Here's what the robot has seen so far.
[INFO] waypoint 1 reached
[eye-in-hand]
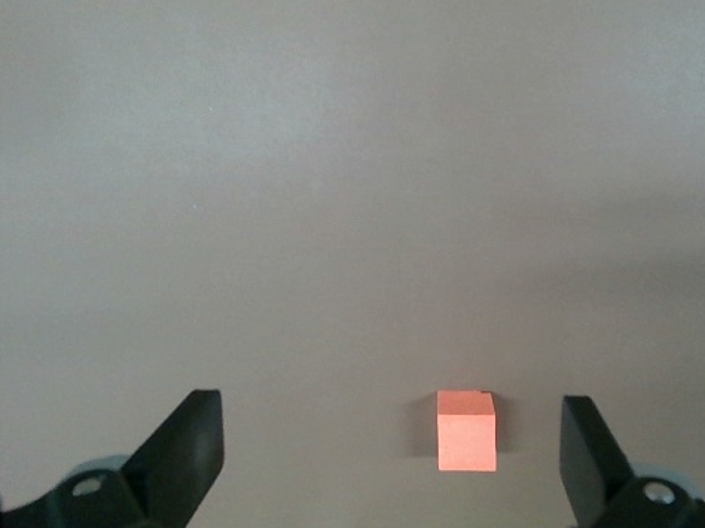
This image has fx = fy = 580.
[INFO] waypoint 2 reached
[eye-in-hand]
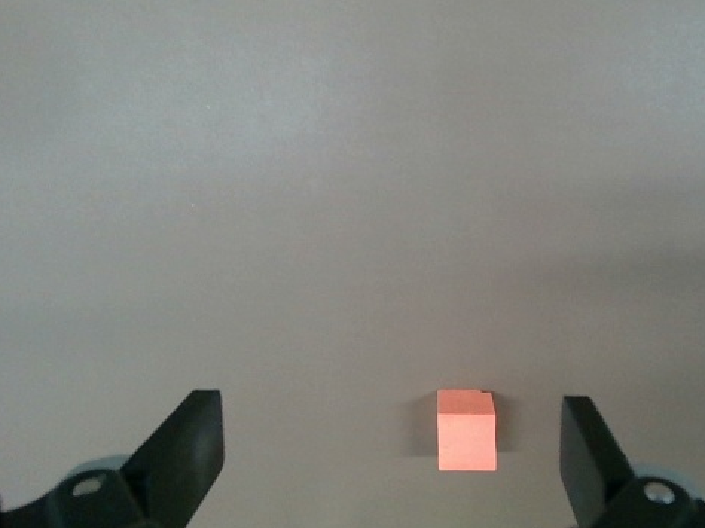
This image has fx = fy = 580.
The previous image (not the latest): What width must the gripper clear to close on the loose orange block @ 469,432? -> 6.1 cm
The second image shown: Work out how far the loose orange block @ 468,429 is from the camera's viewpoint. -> 59.1 cm
